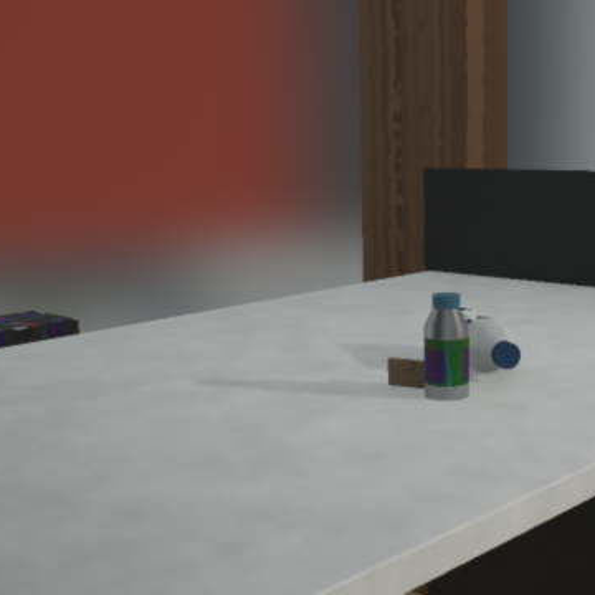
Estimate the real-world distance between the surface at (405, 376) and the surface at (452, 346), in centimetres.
9.0 centimeters.
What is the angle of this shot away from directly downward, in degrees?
81 degrees.
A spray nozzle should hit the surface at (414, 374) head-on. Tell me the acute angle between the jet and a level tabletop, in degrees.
0 degrees.
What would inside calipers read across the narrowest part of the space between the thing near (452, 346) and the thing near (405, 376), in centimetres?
0.5 centimeters.
